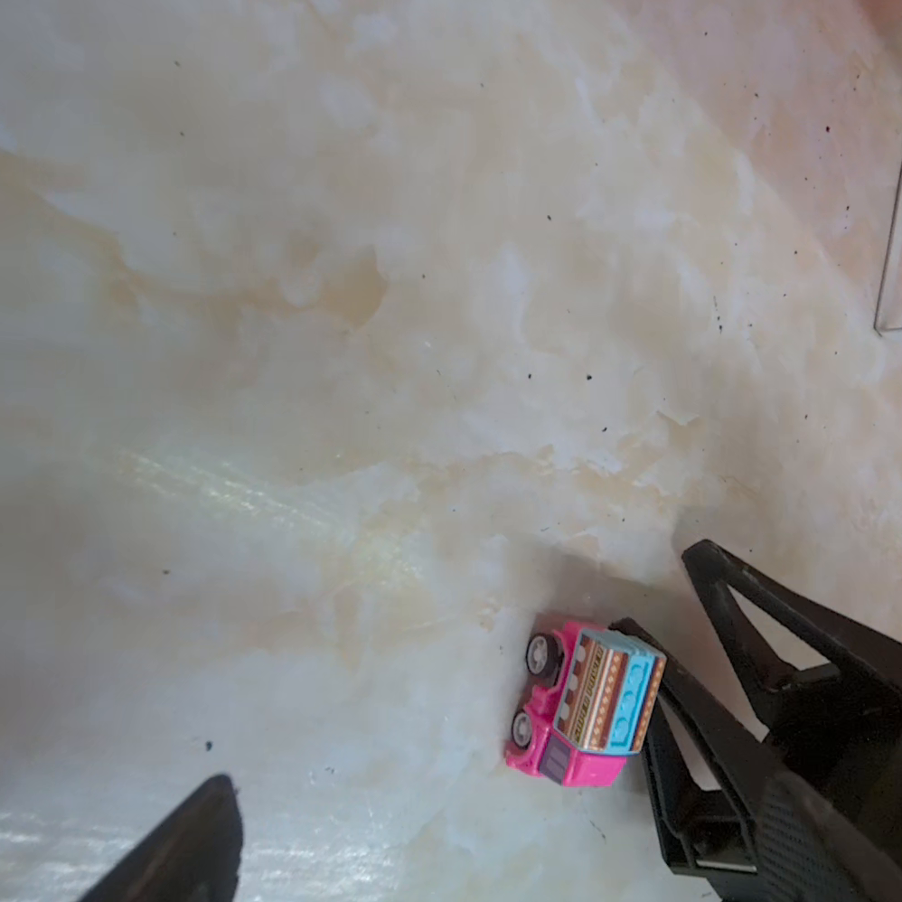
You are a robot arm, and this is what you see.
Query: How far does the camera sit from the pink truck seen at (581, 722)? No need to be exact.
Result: 7 in.
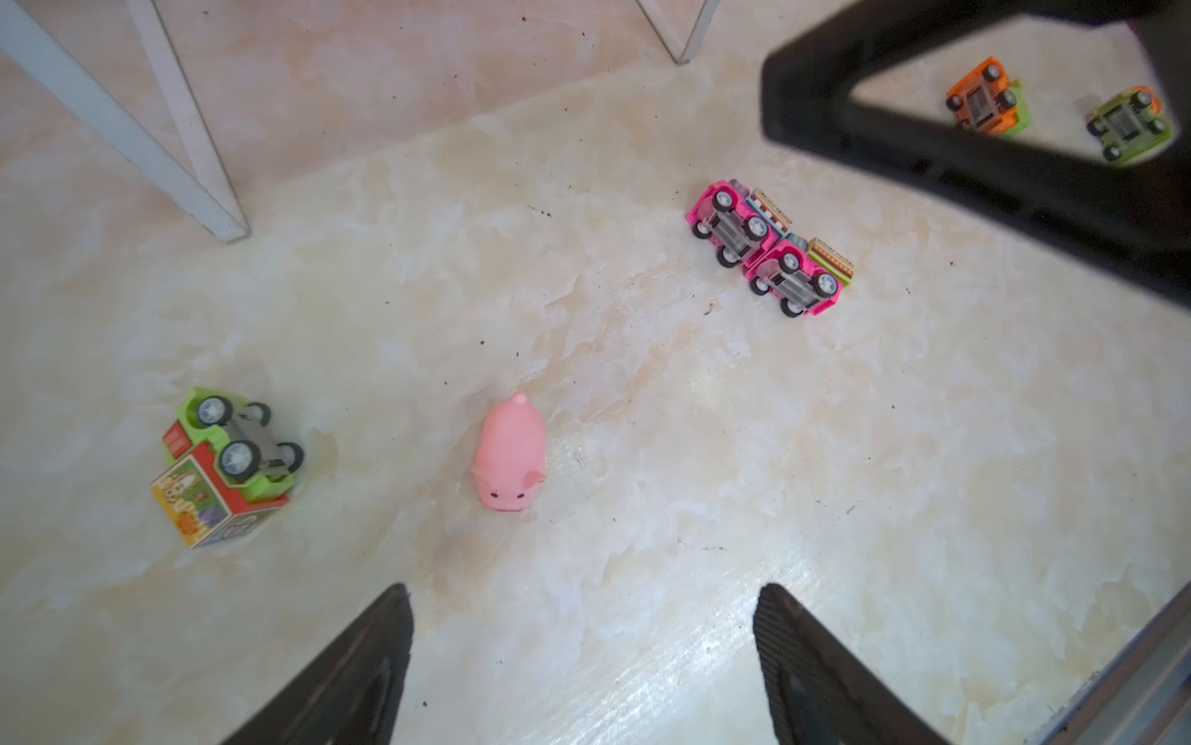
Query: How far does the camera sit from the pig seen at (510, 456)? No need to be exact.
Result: 7 in.
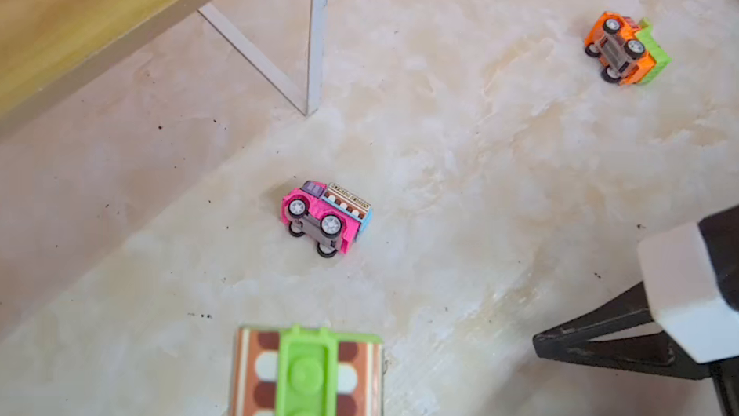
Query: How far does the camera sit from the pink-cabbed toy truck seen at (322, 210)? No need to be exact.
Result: 12 in.
